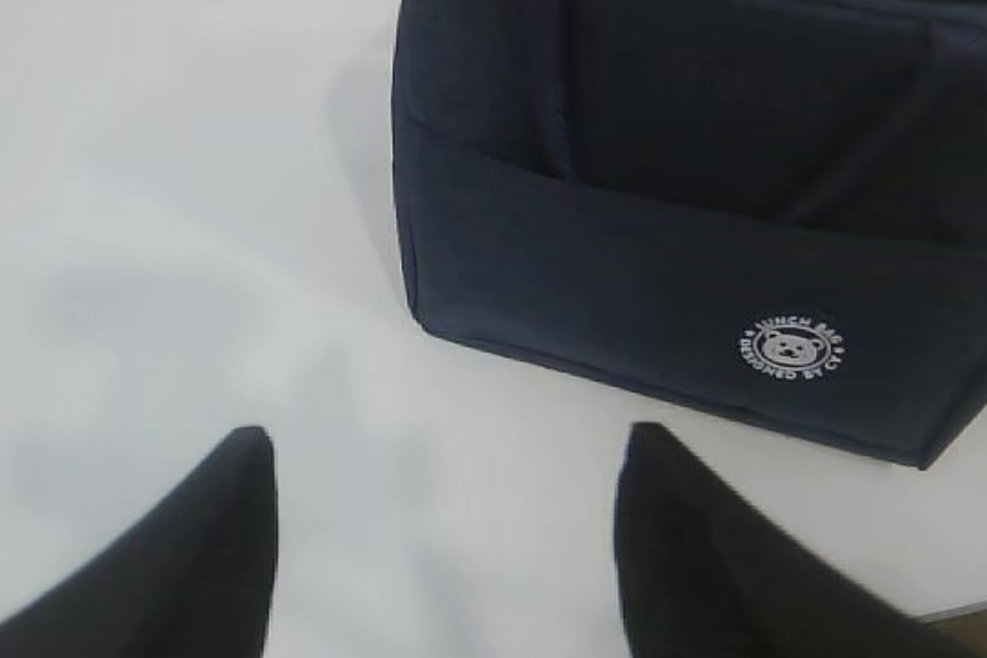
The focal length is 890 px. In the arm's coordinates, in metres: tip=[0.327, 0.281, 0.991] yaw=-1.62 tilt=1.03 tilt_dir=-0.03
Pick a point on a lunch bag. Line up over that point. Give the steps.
Lunch bag: at (700, 119)
Where the gripper would land: below the picture
Offset right in the picture: about 0.076 m
Offset up in the picture: about 0.149 m
Picture right, in the arm's axes = (cos(yaw), sin(yaw)) = (cos(-1.62), sin(-1.62)) = (-0.049, -0.999)
Picture up, in the arm's axes = (-sin(yaw), cos(yaw)) = (0.999, -0.049)
Move = offset right * picture right + offset up * picture up = 0.076 * (-0.049, -0.999) + 0.149 * (0.999, -0.049) = (0.145, -0.083) m
Goal = tip + move = (0.327, 0.281) + (0.145, -0.083) = (0.472, 0.198) m
Length of the move = sqrt(0.145^2 + (-0.083)^2) = 0.167 m
Lined up already (within 0.02 m)? 0.167 >= 0.02, so no
